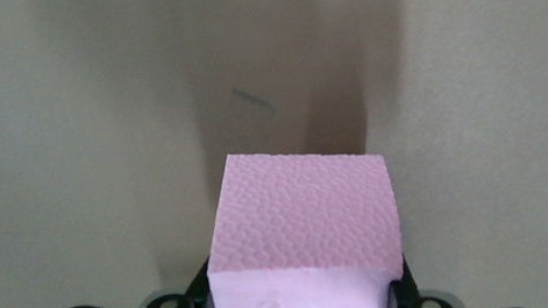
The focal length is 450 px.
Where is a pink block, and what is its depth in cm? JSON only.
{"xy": [305, 260], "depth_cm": 12.5}
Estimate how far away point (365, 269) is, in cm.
12.5
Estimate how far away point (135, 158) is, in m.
0.201
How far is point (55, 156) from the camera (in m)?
0.202
